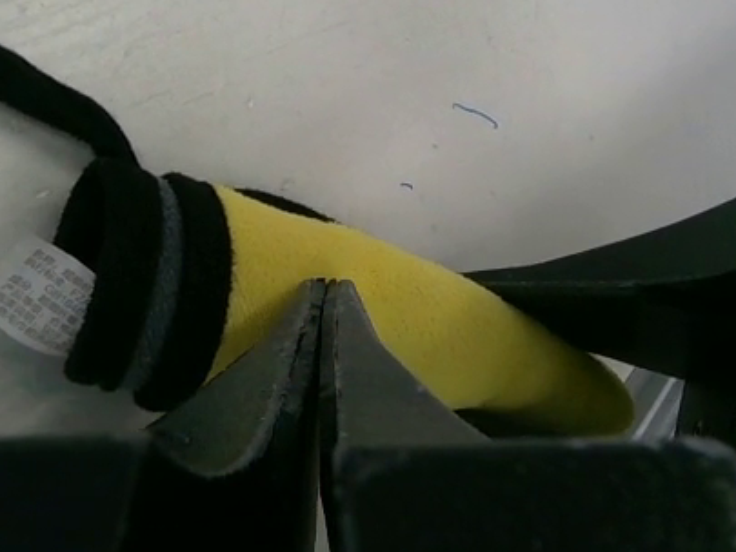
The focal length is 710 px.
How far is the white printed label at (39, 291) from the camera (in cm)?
12.1
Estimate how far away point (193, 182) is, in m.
0.140
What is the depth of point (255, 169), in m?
0.195
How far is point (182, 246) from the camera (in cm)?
13.1
